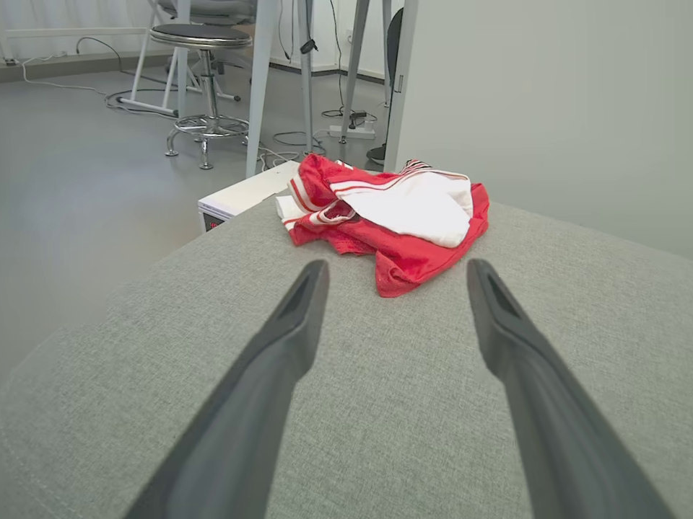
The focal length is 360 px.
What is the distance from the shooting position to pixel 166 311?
289 mm

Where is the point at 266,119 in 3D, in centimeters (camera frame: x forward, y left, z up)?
(186.7, 41.5, 73.9)

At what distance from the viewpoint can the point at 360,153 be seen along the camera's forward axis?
158.9 centimetres

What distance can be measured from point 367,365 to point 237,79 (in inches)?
101.20

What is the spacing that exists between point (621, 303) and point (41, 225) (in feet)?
4.430

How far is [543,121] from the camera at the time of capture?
0.594 metres

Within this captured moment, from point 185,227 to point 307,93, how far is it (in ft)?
2.431

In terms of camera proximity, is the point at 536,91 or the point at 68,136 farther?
the point at 68,136

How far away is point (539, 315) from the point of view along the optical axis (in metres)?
0.282

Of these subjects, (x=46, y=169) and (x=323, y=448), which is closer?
(x=323, y=448)

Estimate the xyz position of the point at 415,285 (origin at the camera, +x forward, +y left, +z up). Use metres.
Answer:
(0.299, -0.059, -0.022)

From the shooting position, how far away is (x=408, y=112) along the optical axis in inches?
28.87

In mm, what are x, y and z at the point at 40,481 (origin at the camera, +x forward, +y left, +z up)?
(204, 169, -123)

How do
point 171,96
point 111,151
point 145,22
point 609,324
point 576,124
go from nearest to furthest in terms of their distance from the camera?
point 609,324
point 576,124
point 111,151
point 171,96
point 145,22

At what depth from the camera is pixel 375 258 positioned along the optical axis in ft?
1.017

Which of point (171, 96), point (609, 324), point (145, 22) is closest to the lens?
point (609, 324)

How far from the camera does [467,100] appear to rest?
25.62 inches

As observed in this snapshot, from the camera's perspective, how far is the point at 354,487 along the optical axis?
0.192 metres

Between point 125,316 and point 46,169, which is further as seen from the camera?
point 46,169

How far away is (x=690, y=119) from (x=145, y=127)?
1945 millimetres

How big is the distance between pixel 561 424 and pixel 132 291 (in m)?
0.335

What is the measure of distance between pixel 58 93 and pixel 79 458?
2.678 meters

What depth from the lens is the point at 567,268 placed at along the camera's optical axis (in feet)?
1.105
